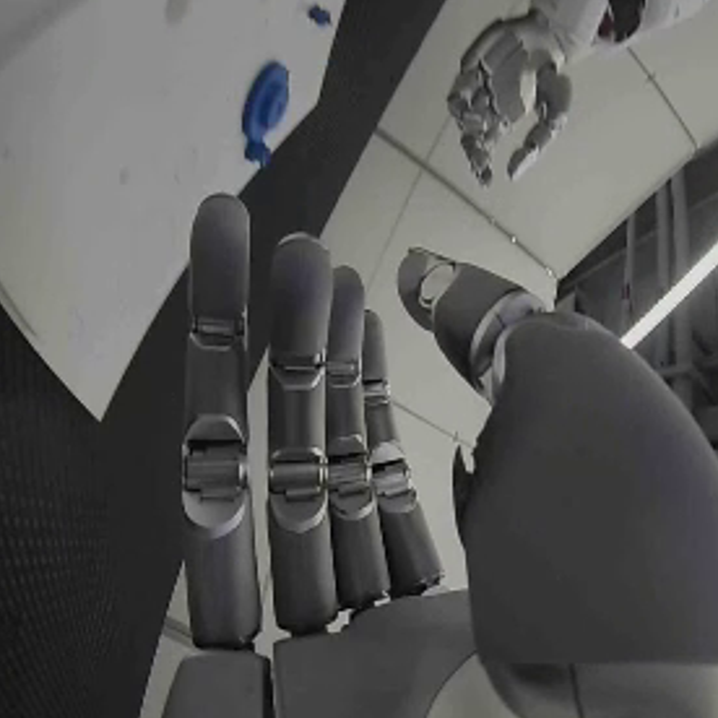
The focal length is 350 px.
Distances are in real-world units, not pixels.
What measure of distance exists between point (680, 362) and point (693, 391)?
19.6cm

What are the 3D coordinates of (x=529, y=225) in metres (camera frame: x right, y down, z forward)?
(0.805, -0.544, 1.531)

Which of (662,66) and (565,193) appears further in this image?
(565,193)

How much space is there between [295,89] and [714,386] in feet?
10.12

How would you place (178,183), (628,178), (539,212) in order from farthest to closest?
(539,212) → (628,178) → (178,183)

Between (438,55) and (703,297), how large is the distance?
277.0 cm

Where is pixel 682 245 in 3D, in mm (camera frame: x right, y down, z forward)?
(2471, -799, 1911)

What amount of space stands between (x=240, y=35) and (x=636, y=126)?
1.56m

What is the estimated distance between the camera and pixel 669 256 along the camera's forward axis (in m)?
2.02

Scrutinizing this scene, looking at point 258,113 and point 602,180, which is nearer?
point 258,113

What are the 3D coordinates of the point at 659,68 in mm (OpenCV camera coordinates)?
(1073, -961, 848)

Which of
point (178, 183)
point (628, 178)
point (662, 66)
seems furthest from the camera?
point (628, 178)

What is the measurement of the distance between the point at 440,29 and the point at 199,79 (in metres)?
1.35

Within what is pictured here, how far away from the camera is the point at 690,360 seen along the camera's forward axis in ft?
5.60

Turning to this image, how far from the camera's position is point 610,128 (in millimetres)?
1081

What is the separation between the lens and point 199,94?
0.675 feet

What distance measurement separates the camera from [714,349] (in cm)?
177.2

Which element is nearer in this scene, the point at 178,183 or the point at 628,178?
the point at 178,183

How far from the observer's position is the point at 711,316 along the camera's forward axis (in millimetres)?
1883

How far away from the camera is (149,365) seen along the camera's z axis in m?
0.33

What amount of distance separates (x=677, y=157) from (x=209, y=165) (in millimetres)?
1756

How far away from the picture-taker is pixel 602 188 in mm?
1283

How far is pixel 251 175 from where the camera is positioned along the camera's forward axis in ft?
1.18
